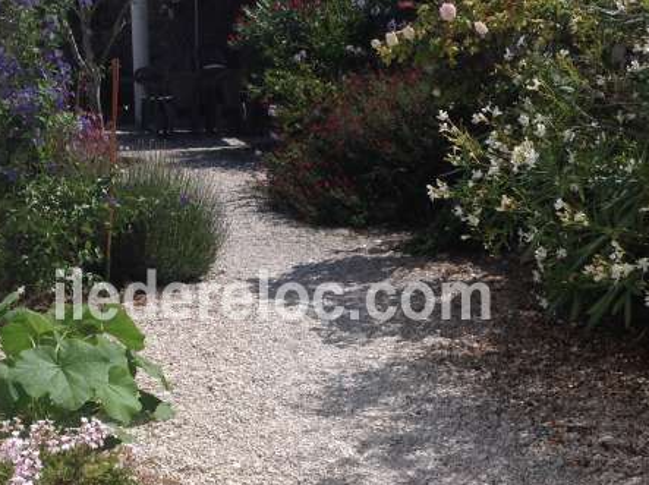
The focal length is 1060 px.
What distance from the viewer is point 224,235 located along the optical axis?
8001mm

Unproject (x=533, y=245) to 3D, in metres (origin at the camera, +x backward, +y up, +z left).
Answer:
(-5.62, -0.02, -1.09)

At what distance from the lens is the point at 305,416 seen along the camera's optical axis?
4.95 meters

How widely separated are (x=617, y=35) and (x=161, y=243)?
10.6 feet

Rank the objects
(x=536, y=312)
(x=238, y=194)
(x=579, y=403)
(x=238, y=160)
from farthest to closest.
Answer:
(x=238, y=160), (x=238, y=194), (x=536, y=312), (x=579, y=403)

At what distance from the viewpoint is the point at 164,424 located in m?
4.82

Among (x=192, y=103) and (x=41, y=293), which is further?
(x=192, y=103)

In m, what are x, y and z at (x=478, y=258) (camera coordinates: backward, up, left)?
(-7.93, -0.12, -1.14)

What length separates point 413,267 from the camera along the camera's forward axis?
7779 millimetres

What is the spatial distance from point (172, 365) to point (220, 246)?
95.0 inches

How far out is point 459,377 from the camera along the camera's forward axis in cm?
546

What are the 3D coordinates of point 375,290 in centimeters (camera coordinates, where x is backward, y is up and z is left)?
(-713, -33, -34)

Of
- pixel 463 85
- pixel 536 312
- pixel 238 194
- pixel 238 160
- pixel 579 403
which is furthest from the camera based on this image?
pixel 238 160

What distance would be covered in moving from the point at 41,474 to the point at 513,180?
3.54 meters

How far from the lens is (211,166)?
13082 mm

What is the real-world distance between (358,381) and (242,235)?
3764 millimetres

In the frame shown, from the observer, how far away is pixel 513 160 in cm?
525

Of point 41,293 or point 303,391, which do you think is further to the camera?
point 41,293

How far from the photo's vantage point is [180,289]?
7107 millimetres

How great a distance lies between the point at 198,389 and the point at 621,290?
2122 mm

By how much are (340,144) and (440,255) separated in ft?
6.72

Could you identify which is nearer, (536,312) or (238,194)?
(536,312)

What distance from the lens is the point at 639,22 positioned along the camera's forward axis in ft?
15.8
